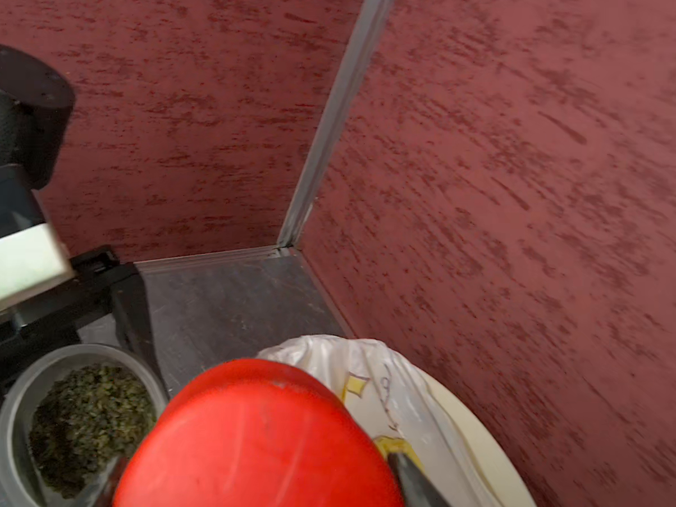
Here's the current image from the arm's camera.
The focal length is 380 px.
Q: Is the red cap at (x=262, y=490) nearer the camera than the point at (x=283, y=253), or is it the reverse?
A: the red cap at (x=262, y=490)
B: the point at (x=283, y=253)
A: A
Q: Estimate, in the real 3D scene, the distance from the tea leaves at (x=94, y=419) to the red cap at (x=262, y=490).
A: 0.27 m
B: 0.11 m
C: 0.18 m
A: C
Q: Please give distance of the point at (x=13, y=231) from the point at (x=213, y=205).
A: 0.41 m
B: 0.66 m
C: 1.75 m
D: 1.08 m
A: B
